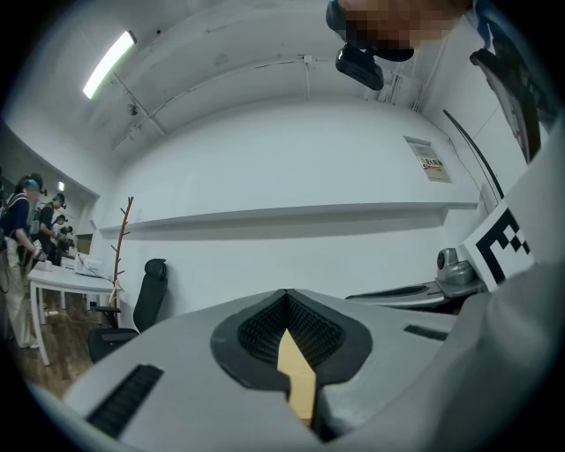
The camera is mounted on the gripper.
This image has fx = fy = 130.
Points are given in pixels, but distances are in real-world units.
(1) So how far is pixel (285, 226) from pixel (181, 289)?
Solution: 99.8cm
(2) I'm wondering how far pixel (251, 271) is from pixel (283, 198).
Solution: 53.5cm
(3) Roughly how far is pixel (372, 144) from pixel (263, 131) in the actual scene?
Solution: 98.4cm
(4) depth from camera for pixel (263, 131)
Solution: 108.9cm
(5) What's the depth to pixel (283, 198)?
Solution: 82.6cm
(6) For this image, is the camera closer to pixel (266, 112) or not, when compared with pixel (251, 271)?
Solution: No
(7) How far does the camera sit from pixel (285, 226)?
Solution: 93.7cm
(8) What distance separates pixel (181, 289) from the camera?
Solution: 87.6cm
